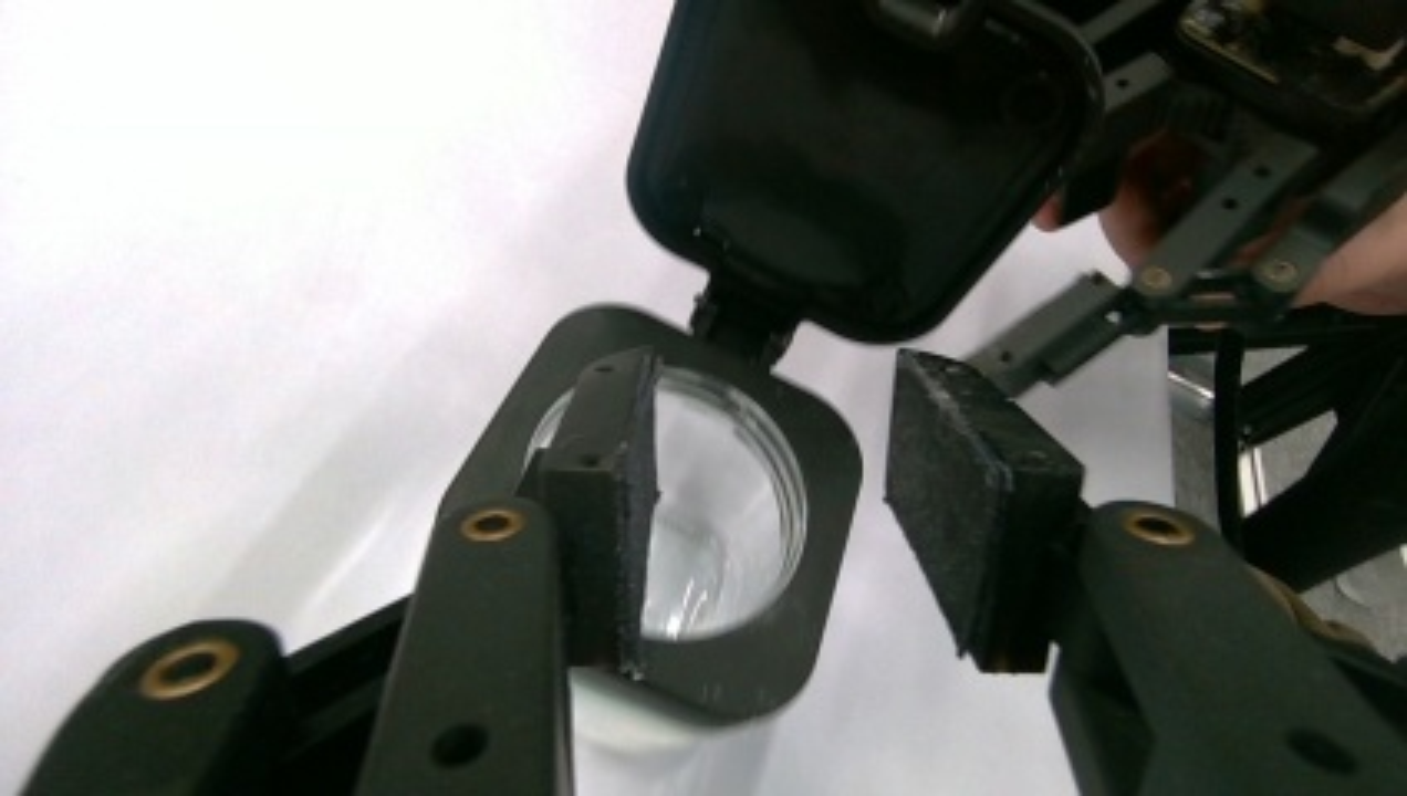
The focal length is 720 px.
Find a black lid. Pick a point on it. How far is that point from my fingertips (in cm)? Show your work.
Where the fingertips would meet: at (767, 411), depth ≈ 11.2 cm
Black lid: at (847, 157), depth ≈ 12.8 cm
Ahead = object depth - fingertip depth = 12.8 - 11.2 = 1.6 cm
Right of the fingertips ≈ 1.6 cm
Down from the fingertips ≈ -4.5 cm
Total distance = sqrt(ahead^2 + right^2 + down^2) = sqrt(1.6^2 + 1.6^2 + (-4.5)^2) = 5.0 cm
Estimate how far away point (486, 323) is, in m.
0.24
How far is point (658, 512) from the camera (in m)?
0.23
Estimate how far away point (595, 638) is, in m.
0.08
